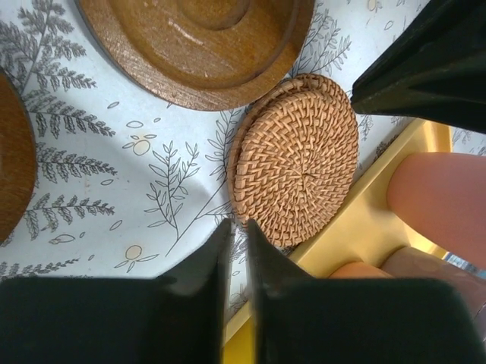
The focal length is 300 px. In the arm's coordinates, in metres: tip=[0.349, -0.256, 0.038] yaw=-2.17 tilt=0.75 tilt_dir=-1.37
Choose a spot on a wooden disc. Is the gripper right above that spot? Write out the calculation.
Wooden disc: at (205, 54)
Spot straight below the gripper: (213, 205)
Gap right in the image ≈ -0.008 m
Gap up in the image ≈ 0.078 m
Image right, in the arm's axes = (cos(yaw), sin(yaw)) = (cos(-2.17), sin(-2.17)) = (-0.564, -0.826)
Image up, in the arm's axes = (-sin(yaw), cos(yaw)) = (0.826, -0.564)
Move = gap right × image right + gap up × image up = -0.008 × (-0.564, -0.826) + 0.078 × (0.826, -0.564) = (0.069, -0.037) m
Goal = tip + move = (0.349, -0.256) + (0.069, -0.037) = (0.418, -0.293) m
Distance to move = √(0.069² + (-0.037)²) = 0.078 m
Lined up (within 0.02 m)? 0.078 ≥ 0.02, so no
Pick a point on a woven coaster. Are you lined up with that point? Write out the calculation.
Woven coaster: at (296, 164)
Spot straight below the gripper: (213, 205)
Gap right in the image ≈ 0.048 m
Gap up in the image ≈ 0.021 m
Image right, in the arm's axes = (cos(yaw), sin(yaw)) = (cos(-2.17), sin(-2.17)) = (-0.564, -0.826)
Image up, in the arm's axes = (-sin(yaw), cos(yaw)) = (0.826, -0.564)
Move = gap right × image right + gap up × image up = 0.048 × (-0.564, -0.826) + 0.021 × (0.826, -0.564) = (-0.010, -0.051) m
Goal = tip + move = (0.349, -0.256) + (-0.010, -0.051) = (0.339, -0.307) m
Distance to move = √((-0.010)² + (-0.051)²) = 0.052 m
Lined up (within 0.02 m)? 0.052 ≥ 0.02, so no
